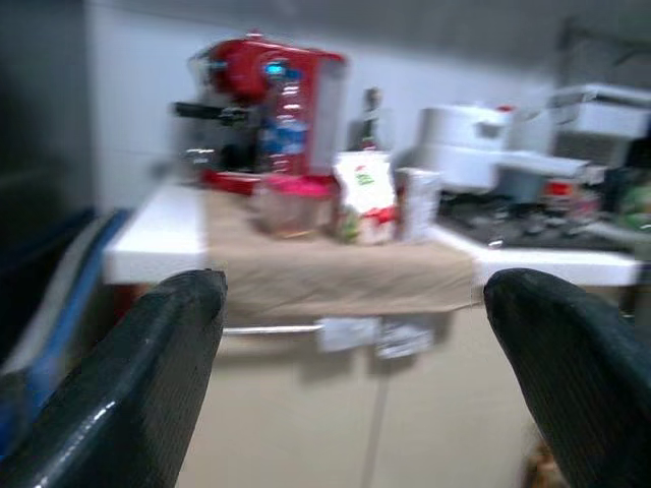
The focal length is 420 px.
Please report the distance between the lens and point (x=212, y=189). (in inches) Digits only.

30.6

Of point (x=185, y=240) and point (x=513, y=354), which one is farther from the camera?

point (x=185, y=240)

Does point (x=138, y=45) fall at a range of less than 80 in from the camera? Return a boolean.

true

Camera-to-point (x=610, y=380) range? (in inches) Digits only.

2.4

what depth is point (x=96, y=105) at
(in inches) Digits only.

32.7

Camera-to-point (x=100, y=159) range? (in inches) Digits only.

33.6

